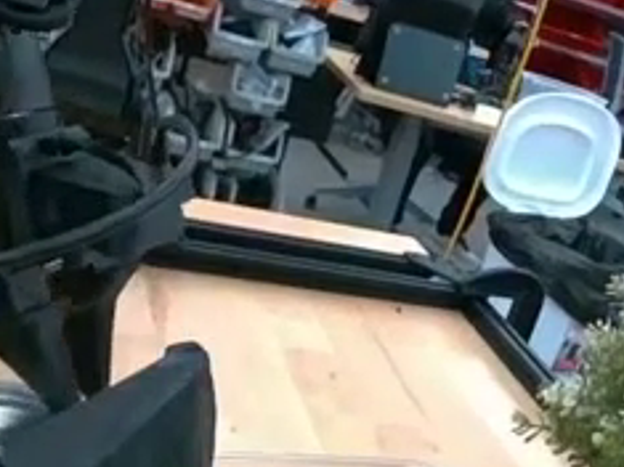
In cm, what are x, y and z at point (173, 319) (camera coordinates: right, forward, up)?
(-9.9, 63.8, -6.3)

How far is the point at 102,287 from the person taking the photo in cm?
44.9

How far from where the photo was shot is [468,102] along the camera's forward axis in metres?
2.48

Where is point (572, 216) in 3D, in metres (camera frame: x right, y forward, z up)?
(0.726, 2.328, 0.048)

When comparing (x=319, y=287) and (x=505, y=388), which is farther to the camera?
(x=319, y=287)

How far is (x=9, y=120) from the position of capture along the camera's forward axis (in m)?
0.39

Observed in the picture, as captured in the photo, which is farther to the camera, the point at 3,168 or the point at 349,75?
the point at 349,75

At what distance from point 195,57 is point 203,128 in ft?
0.64

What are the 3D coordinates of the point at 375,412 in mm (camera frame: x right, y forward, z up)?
(45, 591, -124)

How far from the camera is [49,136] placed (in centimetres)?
41.9

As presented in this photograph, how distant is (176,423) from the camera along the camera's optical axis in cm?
9.1

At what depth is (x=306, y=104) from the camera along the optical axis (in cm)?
267.6

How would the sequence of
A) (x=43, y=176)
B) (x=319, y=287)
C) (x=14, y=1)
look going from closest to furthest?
(x=14, y=1), (x=43, y=176), (x=319, y=287)

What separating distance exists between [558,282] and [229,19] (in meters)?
1.06

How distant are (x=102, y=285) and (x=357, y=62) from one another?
212.2 cm

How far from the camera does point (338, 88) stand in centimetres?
269.5

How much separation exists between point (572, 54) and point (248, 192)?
267.4cm

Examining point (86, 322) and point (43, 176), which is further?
point (86, 322)

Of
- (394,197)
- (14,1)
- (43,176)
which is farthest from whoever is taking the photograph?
(394,197)

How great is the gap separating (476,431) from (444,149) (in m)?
2.25

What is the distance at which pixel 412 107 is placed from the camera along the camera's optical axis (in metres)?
2.28

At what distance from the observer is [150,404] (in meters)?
0.09

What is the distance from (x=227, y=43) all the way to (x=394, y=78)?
459mm
